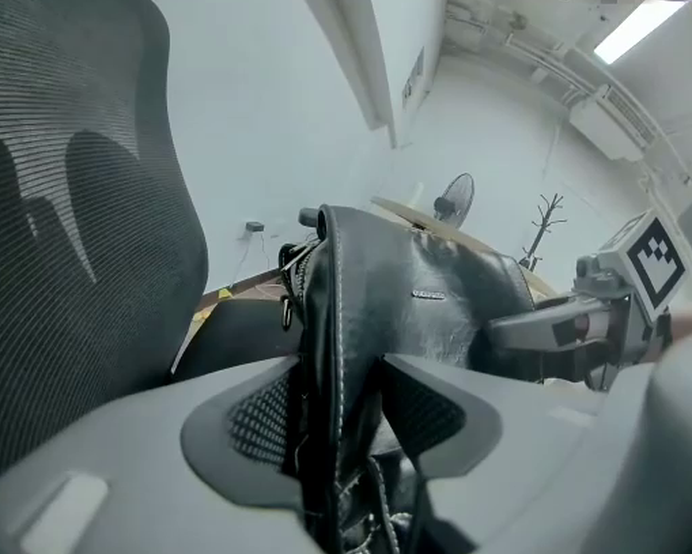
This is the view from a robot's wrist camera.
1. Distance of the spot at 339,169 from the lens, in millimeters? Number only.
1355
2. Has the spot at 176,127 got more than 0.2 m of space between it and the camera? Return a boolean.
true
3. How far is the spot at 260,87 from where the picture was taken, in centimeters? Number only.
48.5
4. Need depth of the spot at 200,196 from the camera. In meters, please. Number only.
0.541
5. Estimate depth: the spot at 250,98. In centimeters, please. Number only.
48.5
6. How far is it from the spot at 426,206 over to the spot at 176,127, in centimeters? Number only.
225.6
